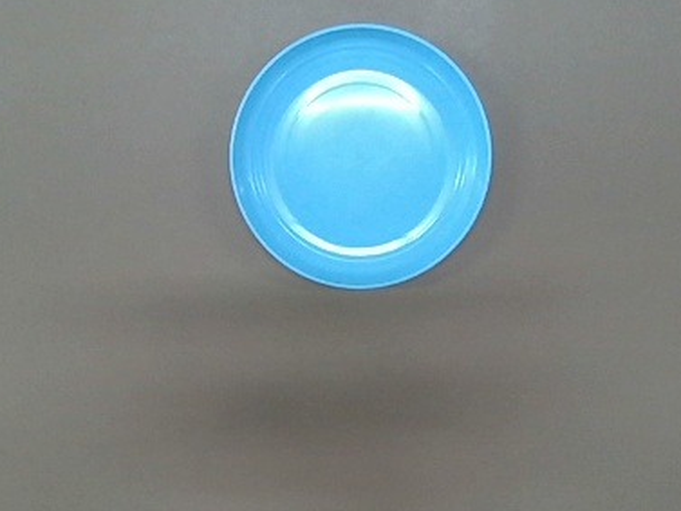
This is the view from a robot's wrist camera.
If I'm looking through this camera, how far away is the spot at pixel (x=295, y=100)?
54.2 cm.
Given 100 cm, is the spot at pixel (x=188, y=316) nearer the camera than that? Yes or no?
Yes.
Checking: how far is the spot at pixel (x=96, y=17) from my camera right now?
53.9 cm.
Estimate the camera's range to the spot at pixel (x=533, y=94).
54.5 cm.
